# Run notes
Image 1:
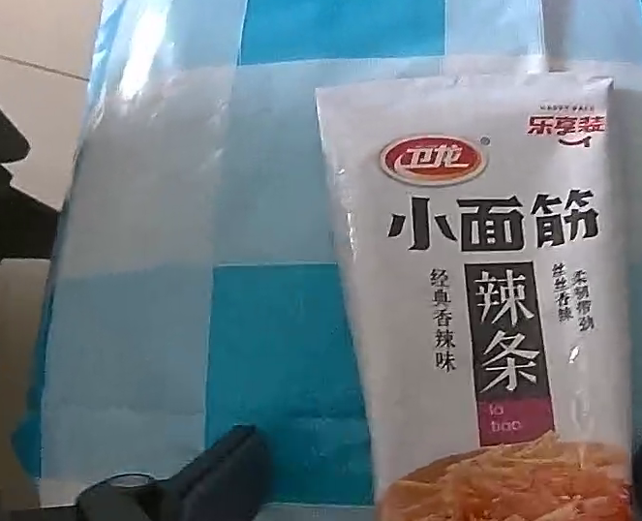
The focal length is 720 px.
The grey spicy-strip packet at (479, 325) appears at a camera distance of 15.5 cm.
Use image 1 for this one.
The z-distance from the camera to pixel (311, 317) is 17.1 cm.
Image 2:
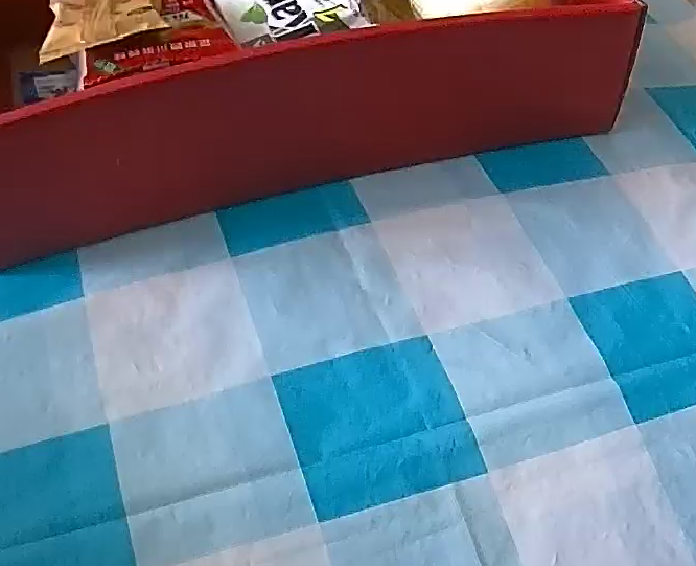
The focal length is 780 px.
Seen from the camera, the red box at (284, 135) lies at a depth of 28.9 cm.
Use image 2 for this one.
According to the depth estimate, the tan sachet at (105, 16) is 28.4 cm from the camera.
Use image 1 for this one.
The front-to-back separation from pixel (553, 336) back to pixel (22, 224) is 23.3 cm.
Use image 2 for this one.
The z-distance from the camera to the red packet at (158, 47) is 28.5 cm.
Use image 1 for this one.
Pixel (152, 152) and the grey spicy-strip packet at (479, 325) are 10.3 cm apart.
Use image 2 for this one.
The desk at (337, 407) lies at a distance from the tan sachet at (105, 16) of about 17.5 cm.
